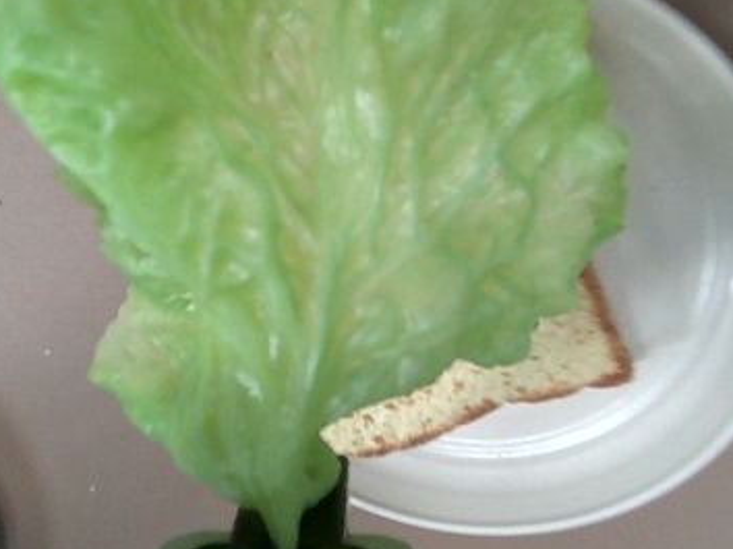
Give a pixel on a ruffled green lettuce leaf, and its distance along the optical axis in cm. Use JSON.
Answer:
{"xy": [309, 189], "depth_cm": 12.0}

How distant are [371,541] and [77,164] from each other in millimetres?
75

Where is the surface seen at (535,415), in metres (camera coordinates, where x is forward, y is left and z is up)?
(0.281, -0.058, -0.048)

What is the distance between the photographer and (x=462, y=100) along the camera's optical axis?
0.125 metres

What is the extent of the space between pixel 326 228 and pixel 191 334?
27 millimetres

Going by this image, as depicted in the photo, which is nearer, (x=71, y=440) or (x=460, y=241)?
(x=460, y=241)

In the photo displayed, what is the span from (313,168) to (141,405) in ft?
0.149

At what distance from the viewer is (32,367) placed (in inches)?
13.49

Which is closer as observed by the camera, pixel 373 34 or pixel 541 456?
pixel 373 34

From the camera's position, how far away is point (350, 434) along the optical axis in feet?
0.911

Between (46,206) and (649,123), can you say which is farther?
(46,206)

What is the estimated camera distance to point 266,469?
0.122 m

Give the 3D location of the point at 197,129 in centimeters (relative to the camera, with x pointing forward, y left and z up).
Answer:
(11.8, 2.5, 2.2)

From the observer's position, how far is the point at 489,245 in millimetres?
128

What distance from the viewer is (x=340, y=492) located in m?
0.147

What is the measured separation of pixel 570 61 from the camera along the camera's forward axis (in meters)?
0.128

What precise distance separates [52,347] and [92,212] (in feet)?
0.227

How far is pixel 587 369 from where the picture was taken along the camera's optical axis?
10.05 inches
